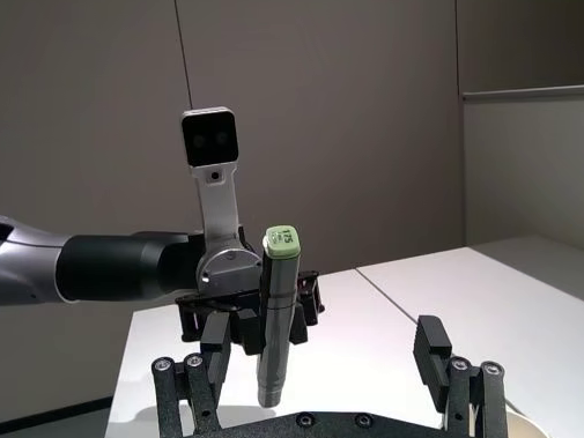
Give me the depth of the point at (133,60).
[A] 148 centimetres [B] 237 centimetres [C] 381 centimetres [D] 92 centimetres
[A]
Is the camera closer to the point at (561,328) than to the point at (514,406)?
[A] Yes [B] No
[B]
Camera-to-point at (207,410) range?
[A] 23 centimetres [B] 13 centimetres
[B]
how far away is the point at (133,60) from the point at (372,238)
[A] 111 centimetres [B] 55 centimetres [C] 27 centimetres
[A]
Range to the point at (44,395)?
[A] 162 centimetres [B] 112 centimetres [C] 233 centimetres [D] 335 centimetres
[A]
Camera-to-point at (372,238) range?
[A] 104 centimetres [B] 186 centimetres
[B]
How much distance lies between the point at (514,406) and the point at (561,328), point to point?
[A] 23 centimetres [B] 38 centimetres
[A]
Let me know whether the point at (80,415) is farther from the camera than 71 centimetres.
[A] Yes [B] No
[A]
